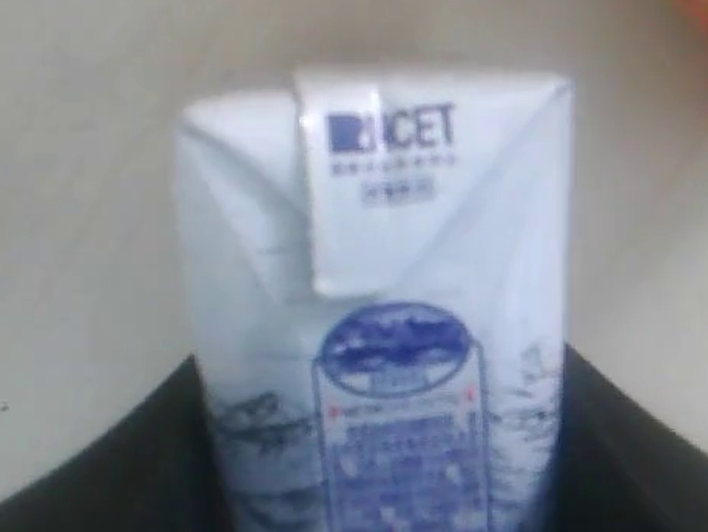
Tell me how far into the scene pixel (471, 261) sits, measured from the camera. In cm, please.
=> 7.6
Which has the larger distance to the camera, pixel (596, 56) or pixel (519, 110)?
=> pixel (596, 56)
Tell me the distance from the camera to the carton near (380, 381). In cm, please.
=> 7.9
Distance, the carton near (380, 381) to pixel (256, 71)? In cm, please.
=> 6.3
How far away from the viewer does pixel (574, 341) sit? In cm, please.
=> 13.6
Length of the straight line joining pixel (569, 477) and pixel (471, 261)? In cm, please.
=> 3.0
